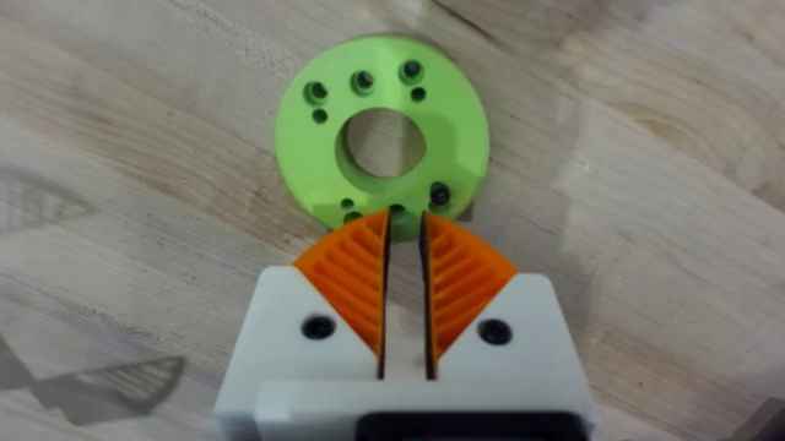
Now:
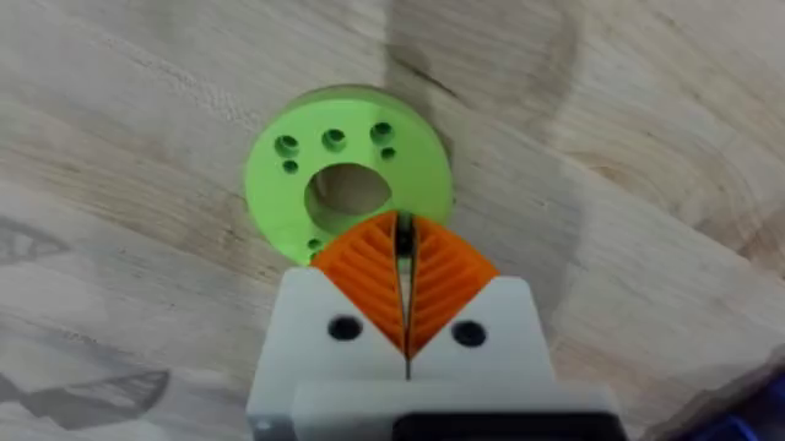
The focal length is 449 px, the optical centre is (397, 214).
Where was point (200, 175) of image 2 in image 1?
[230, 129]
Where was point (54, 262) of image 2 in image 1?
[79, 226]
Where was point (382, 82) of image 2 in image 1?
[416, 23]
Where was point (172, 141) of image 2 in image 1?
[204, 91]
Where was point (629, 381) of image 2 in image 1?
[685, 383]
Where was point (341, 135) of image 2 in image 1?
[370, 79]
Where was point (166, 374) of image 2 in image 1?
[181, 360]
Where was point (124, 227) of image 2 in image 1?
[151, 186]
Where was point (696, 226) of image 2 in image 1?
[754, 191]
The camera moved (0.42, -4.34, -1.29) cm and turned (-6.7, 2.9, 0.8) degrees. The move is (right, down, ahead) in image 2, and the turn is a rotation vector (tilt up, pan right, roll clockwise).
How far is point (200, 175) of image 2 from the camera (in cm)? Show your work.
Match in image 1: (230, 129)
Lens distortion: small
Corrected for the turn = (230, 129) rotated by (6.7, -2.9, -0.8) degrees = (196, 73)
Shift in y = 73 − 175 = -102 px
Pixels from centre = 73 − 214 = -141 px
Depth = (focal length × move down − pixels from centre × move ahead) ÷ shift = (449 × (-4.34) − (-141) × (-1.29)) ÷ (-102) = (-1948.66 − 181.89) ÷ (-102) = -2130.55 ÷ (-102) = 20.9 cm
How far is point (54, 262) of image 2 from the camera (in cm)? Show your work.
Match in image 1: (79, 226)
Lens distortion: small
Corrected for the turn = (79, 226) rotated by (6.7, -2.9, -0.8) degrees = (42, 178)
Shift in y = 178 − 262 = -84 px
Pixels from centre = 178 − 214 = -36 px
Depth = (focal length × move down − pixels from centre × move ahead) ÷ shift = (449 × (-4.34) − (-36) × (-1.29)) ÷ (-84) = (-1948.66 − 46.44) ÷ (-84) = -1995.1 ÷ (-84) = 23.8 cm
